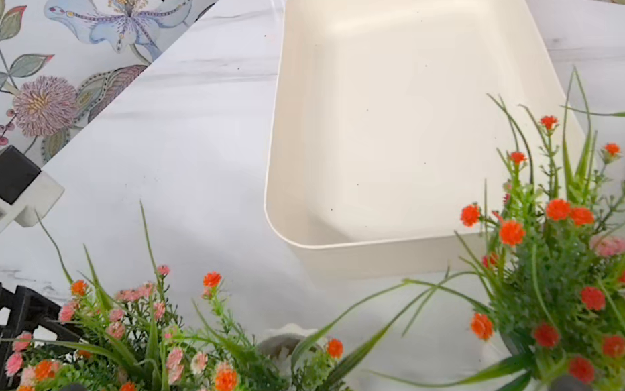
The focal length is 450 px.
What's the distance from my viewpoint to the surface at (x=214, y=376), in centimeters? 23.4 centimeters.
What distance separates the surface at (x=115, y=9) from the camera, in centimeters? 64.9 centimeters.
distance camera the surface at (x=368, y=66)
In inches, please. 21.7 inches.
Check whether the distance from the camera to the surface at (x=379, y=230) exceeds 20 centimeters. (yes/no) Yes.
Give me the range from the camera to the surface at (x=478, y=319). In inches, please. 7.1 inches.
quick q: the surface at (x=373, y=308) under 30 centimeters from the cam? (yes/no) No.
